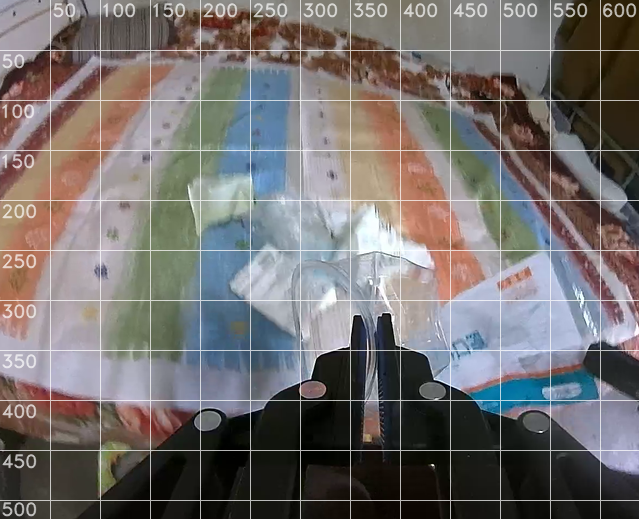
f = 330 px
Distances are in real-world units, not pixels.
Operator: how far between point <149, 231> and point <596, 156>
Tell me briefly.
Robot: It comes to 55.1 inches.
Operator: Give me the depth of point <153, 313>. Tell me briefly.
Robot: That's 13.6 inches.
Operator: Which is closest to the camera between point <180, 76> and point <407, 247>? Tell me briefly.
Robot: Point <407, 247> is the nearer one.
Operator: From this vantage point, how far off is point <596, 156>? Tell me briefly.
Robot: Looks like 35.1 inches.
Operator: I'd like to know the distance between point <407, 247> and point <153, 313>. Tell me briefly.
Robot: They're about 13.9 inches apart.
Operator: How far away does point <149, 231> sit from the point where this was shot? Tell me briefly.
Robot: It's about 16.3 inches away.
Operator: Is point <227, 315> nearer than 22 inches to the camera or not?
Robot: Yep.
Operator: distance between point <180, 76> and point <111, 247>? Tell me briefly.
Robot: That's roughly 22.5 inches.
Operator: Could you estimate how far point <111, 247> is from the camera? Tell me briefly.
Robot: Somewhere near 15.1 inches.
